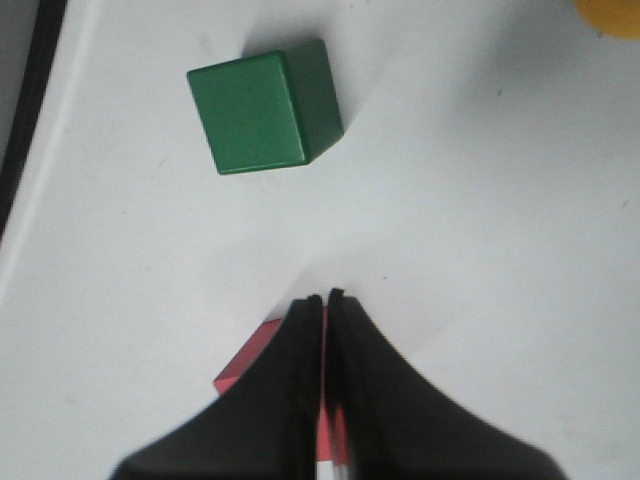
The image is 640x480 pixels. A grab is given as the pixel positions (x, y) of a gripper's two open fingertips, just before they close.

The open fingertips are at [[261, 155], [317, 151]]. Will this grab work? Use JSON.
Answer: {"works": false, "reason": "too_narrow"}

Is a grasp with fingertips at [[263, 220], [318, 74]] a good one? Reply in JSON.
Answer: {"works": false, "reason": "finger_hits_object"}

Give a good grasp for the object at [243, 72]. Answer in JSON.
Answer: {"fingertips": [[246, 21], [307, 186]]}

